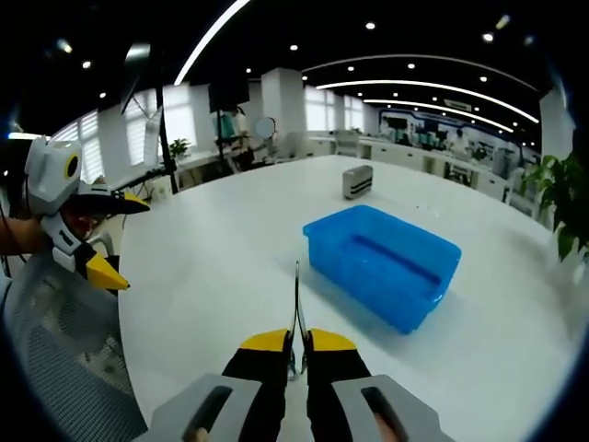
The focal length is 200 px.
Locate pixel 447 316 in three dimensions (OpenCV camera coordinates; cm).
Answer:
(16.8, 8.9, 15.5)

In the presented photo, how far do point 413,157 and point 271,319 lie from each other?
2633mm

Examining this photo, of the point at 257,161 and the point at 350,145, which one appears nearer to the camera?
the point at 257,161

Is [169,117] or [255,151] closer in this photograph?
[255,151]

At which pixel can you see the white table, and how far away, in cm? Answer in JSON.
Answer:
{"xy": [202, 249], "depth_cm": 29.6}

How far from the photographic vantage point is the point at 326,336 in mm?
92

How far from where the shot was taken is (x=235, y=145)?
6.931 feet

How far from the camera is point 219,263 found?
0.856 ft

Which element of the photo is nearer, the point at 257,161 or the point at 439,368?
the point at 439,368

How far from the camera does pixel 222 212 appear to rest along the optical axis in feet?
1.38

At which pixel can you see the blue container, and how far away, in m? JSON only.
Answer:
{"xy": [382, 261], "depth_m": 0.244}

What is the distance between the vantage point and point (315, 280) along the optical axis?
227 mm

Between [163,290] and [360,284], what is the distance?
0.809ft

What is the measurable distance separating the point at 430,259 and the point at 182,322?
0.31 meters

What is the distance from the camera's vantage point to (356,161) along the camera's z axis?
0.93 meters

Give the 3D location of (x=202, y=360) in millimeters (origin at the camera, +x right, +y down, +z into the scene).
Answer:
(-86, 114, 137)

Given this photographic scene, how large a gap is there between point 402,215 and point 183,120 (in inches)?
179.10

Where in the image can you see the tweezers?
(298, 291)

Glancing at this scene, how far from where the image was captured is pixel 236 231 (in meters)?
0.34

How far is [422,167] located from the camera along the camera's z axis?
6.651 feet
